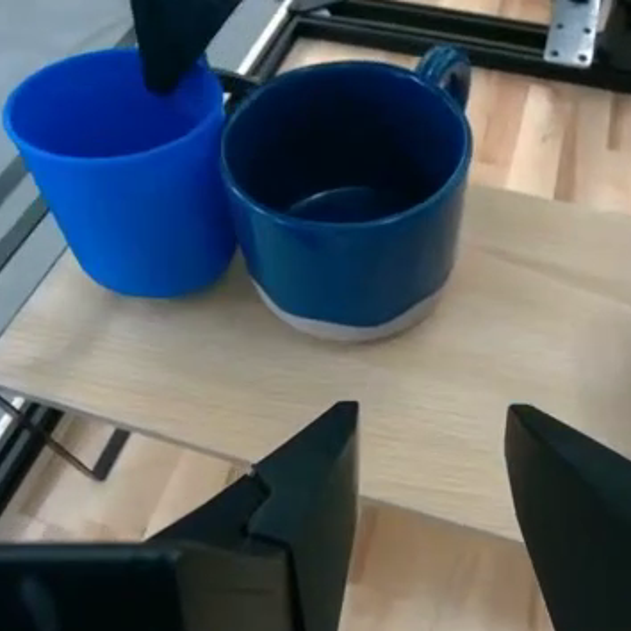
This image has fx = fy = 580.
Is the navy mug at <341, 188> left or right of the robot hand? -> left
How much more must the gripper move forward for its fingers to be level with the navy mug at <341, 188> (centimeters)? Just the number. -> 23.6
